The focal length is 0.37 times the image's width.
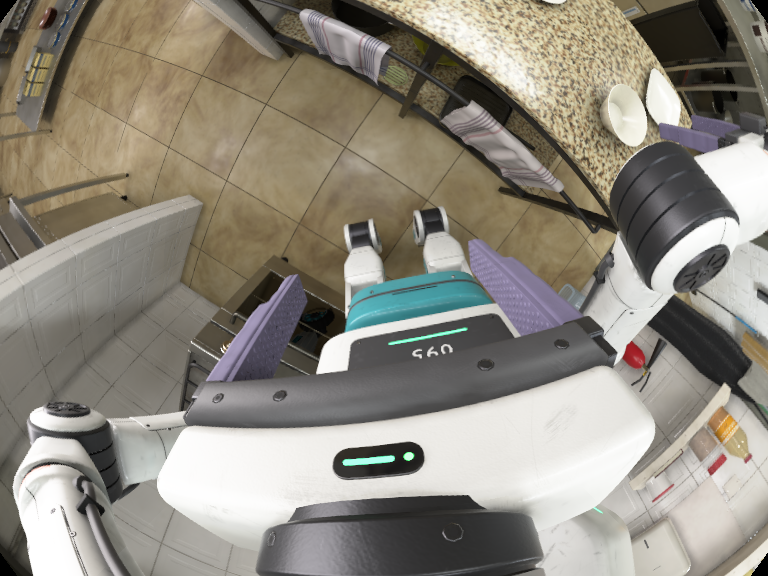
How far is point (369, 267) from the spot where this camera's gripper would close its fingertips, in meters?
0.651

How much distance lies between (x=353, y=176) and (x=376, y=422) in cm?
138.7

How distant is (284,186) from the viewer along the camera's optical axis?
131.6 centimetres

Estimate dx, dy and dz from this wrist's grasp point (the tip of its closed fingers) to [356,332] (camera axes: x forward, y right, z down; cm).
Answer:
(18.7, -4.0, 7.5)

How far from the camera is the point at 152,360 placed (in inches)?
39.40

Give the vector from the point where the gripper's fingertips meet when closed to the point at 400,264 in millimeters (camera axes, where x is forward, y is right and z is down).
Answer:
(1304, 88, -115)

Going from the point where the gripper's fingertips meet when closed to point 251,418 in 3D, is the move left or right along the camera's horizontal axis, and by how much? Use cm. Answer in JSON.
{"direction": "left", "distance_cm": 3.8}

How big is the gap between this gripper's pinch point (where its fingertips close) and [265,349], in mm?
105

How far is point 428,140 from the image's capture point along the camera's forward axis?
1.240 m

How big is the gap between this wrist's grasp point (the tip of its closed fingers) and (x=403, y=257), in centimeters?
130.0

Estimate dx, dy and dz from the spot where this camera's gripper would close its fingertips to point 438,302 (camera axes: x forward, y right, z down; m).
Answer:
(0.247, 0.089, 0.036)

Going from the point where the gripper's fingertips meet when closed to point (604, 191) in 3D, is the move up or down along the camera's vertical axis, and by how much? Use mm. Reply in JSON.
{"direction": "up", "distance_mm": 204}

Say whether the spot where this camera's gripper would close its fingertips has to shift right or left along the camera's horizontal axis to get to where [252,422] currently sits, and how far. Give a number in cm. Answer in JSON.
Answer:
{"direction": "left", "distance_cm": 3.7}

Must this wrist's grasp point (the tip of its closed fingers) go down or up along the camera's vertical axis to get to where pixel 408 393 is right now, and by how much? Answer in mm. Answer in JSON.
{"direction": "down", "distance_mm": 39}

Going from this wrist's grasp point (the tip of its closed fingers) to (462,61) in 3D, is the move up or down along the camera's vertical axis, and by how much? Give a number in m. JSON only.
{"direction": "up", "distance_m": 0.415}

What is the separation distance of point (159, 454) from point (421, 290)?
0.447 metres

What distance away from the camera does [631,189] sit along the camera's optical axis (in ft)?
0.393

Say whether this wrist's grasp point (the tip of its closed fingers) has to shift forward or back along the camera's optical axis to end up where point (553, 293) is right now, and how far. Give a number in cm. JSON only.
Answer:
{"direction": "back", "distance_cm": 9.7}

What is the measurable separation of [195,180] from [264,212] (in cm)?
49.0

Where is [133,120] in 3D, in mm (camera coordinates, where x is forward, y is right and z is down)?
(1041, -1588, -1062)
